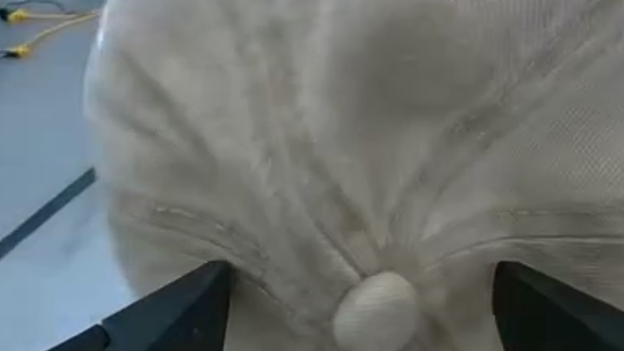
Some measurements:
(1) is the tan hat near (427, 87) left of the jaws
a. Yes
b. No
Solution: b.
